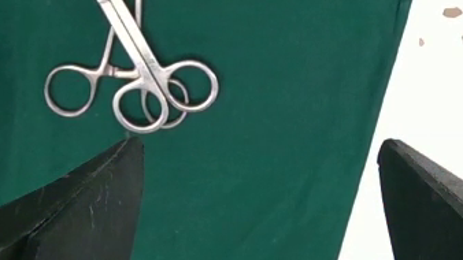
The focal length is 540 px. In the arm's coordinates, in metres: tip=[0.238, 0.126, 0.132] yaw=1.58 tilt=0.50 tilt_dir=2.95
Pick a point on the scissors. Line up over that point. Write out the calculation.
Scissors: at (149, 78)
Where the gripper would land: (237, 29)
Gap right in the image ≈ -0.043 m
Gap up in the image ≈ -0.023 m
Image right, in the arm's axes = (cos(yaw), sin(yaw)) = (cos(1.58), sin(1.58)) = (-0.009, 1.000)
Image up, in the arm's axes = (-sin(yaw), cos(yaw)) = (-1.000, -0.009)
Move = gap right × image right + gap up × image up = -0.043 × (-0.009, 1.000) + (-0.023) × (-1.000, -0.009) = (0.023, -0.043) m
Target = tip + move = (0.238, 0.126) + (0.023, -0.043) = (0.261, 0.083) m
Distance to move = √(0.023² + (-0.043)²) = 0.049 m
Lined up before moving (within 0.02 m)? 0.049 ≥ 0.02, so no
